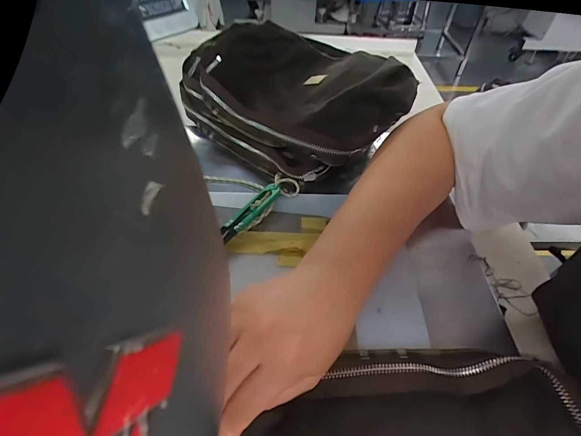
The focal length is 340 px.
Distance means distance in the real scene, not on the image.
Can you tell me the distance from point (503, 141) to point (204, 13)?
7.375ft

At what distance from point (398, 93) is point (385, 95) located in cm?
1.5

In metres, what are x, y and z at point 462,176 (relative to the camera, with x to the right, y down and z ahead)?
(0.161, -0.039, 0.317)

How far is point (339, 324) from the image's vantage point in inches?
8.91

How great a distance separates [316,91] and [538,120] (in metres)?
0.227

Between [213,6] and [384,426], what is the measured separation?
2558mm

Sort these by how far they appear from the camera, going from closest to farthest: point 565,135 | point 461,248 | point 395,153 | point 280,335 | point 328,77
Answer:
point 280,335 < point 565,135 < point 395,153 < point 461,248 < point 328,77

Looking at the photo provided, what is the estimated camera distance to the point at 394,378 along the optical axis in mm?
234

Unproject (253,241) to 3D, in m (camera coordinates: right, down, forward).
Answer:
(-0.035, 0.022, 0.317)

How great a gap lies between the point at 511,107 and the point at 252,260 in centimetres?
24.9

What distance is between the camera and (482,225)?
33.4 cm

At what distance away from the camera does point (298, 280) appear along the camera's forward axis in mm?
236

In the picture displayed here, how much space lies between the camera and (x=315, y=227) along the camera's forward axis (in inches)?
13.07

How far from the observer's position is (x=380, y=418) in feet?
0.711

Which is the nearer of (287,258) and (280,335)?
(280,335)

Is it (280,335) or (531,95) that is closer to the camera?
(280,335)

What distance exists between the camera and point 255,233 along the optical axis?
322 millimetres

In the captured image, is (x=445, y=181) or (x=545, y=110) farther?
(x=445, y=181)

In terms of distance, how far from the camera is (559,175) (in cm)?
24.9

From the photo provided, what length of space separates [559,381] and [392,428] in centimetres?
11.8

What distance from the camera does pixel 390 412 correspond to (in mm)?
220

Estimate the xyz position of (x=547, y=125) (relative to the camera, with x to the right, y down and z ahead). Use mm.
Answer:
(184, -67, 243)

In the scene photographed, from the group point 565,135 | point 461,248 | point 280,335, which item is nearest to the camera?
point 280,335
